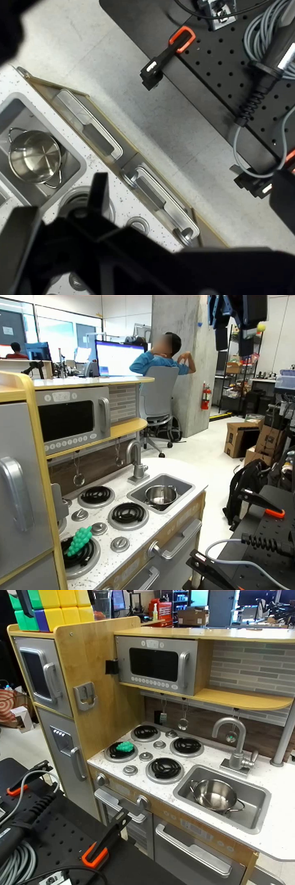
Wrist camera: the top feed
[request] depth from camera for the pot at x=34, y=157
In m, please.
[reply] 0.742 metres
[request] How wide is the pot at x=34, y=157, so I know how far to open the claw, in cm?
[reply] 13.0 centimetres
